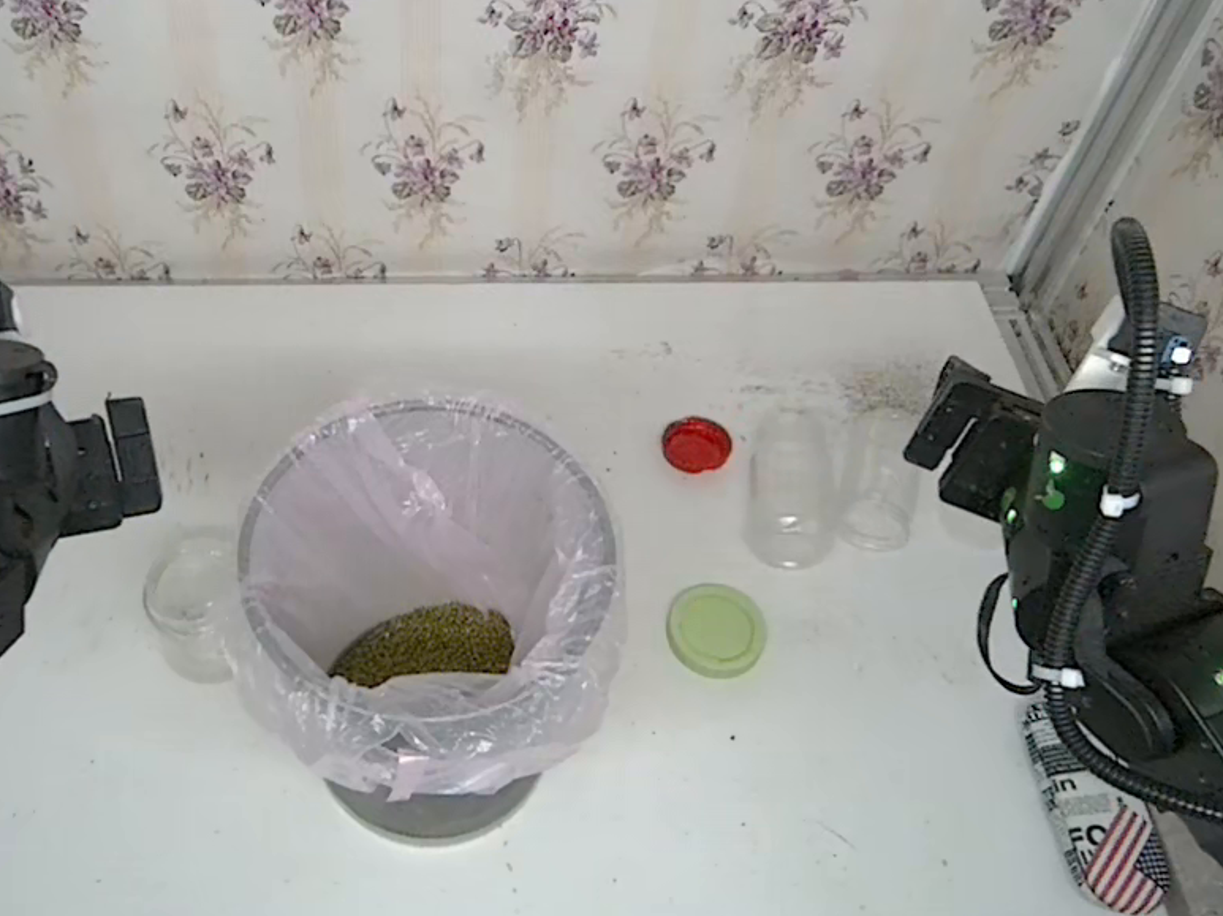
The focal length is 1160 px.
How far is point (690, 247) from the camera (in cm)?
125.0
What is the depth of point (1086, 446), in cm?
49.8
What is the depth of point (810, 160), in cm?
117.9
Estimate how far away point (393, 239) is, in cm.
123.3
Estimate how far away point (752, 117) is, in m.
1.139
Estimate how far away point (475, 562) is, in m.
0.864
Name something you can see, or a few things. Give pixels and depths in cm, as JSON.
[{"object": "red jar lid", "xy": [690, 446], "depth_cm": 109.4}, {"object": "clear plastic jar of beans", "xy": [796, 445], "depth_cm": 107.5}, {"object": "mesh bin with pink bag", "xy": [426, 605], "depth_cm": 95.4}]
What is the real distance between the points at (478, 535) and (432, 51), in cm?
48.0
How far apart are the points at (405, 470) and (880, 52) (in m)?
0.638
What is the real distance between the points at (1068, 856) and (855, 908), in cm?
16.4
